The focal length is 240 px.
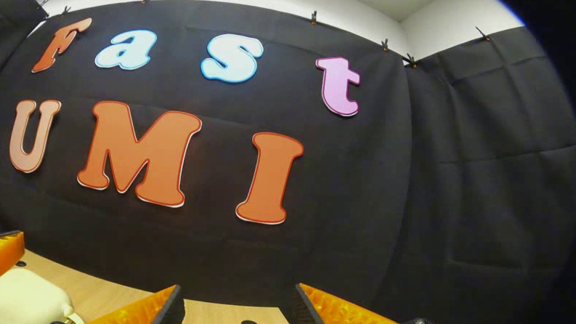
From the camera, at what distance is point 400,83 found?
34.68 inches

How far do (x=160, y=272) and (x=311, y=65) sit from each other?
953 mm

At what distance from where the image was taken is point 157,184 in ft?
1.897

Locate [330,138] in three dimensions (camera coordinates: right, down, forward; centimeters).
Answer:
(14.4, -8.9, 76.4)

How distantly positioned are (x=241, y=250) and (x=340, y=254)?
1.132ft

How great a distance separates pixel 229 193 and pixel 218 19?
0.746m

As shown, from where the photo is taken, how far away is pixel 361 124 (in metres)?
0.806

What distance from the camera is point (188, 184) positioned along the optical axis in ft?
2.001

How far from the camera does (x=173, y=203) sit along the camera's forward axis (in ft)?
1.931

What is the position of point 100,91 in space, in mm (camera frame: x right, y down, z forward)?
(-587, -292, 548)

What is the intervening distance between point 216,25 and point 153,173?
0.663 meters

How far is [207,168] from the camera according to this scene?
631mm

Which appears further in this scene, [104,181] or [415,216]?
[415,216]

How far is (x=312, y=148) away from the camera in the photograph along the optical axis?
0.740 meters

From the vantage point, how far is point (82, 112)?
0.518 meters

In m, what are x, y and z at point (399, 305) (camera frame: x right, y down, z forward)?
(0.459, 0.566, 0.638)

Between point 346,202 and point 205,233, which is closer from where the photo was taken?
point 205,233

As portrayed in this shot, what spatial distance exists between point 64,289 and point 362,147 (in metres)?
1.142

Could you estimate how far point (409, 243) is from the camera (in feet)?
2.387

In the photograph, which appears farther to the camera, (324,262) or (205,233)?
(324,262)

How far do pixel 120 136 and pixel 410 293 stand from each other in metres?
1.141
